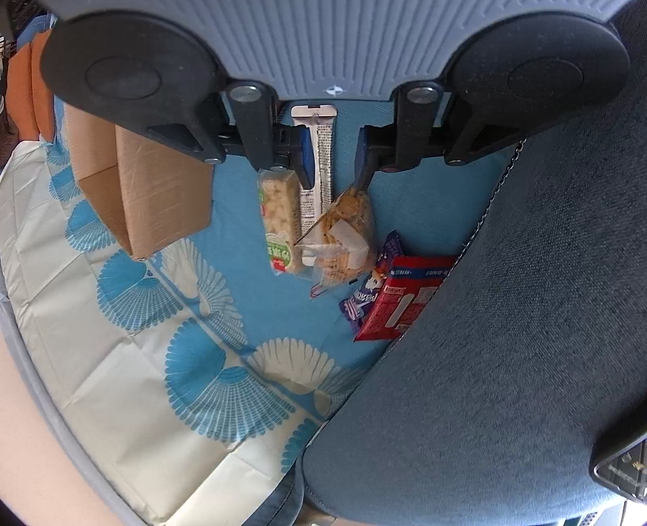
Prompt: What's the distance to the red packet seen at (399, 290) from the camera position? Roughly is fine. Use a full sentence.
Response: In this image, the depth of the red packet seen at (399, 290) is roughly 26 cm.

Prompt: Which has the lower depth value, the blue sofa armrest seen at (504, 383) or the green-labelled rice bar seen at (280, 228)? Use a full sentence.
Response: Looking at the blue sofa armrest seen at (504, 383) and the green-labelled rice bar seen at (280, 228), the camera sits closer to the blue sofa armrest.

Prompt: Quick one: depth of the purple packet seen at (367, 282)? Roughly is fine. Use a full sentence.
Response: Relative to the camera, the purple packet seen at (367, 282) sits at a depth of 28 cm.

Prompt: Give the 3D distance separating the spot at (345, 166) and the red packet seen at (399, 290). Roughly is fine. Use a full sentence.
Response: The red packet seen at (399, 290) lies at a distance from the spot at (345, 166) of about 12 cm.

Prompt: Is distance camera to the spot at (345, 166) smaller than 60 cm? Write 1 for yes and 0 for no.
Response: 1

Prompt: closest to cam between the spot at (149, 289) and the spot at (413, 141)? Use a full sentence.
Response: Depth-wise, of the spot at (149, 289) and the spot at (413, 141), the nearer is the spot at (413, 141).

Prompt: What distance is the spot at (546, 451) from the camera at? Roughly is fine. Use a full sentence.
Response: The image puts the spot at (546, 451) at a depth of 7 cm.

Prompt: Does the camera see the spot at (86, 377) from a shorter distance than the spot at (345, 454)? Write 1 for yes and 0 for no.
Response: 0

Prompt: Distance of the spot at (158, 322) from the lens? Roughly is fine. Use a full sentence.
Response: The spot at (158, 322) appears at a camera distance of 52 cm.

